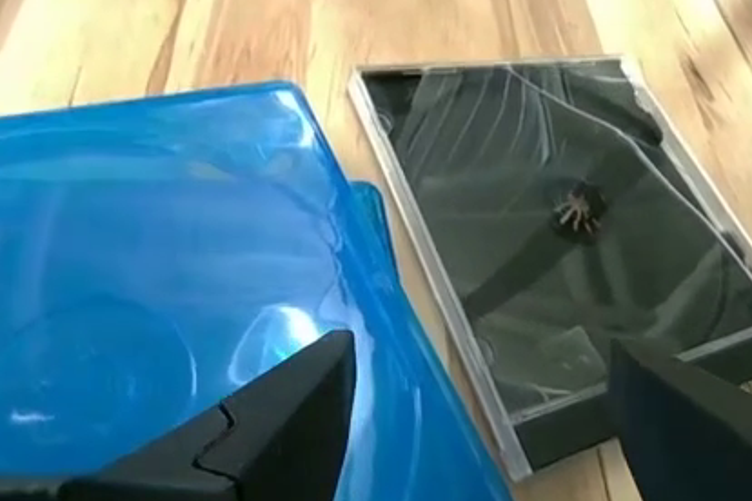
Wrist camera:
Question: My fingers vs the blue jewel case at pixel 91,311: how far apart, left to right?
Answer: 92 mm to the left

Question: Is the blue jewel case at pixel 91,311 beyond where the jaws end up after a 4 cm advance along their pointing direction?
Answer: No

